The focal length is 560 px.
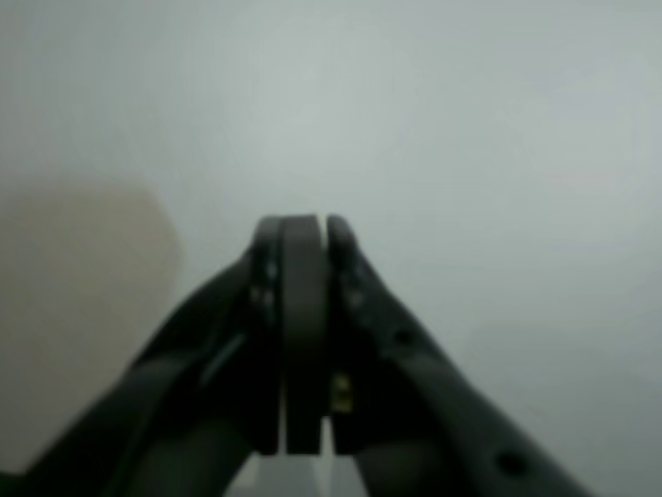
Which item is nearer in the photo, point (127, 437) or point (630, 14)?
point (127, 437)

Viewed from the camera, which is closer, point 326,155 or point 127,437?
point 127,437

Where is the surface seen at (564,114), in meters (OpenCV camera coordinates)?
(0.062, -0.036, 0.155)

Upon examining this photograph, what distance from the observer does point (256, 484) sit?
161 millimetres

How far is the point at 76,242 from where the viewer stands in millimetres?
185

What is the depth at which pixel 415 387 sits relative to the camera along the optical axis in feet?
0.240

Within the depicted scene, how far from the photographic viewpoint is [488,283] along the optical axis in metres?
0.154

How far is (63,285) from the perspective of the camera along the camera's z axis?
0.185 m

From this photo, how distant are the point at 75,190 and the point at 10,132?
36 millimetres

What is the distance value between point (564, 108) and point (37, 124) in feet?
0.561

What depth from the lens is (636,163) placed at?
0.150 metres

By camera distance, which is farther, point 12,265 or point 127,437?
point 12,265

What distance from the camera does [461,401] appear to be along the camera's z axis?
0.072 meters

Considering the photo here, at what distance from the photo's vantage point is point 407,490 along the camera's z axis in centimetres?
7.5

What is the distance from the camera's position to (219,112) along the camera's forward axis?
7.01 inches

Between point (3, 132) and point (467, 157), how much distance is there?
0.162 m

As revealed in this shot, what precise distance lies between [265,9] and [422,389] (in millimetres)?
144

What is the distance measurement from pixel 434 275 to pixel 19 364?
14.4cm

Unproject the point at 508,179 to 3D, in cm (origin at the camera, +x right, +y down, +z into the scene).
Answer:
(4.8, -1.8, 15.6)

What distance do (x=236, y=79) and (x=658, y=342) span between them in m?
0.140

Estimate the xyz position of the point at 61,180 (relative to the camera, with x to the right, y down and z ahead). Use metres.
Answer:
(-0.093, -0.023, 0.189)
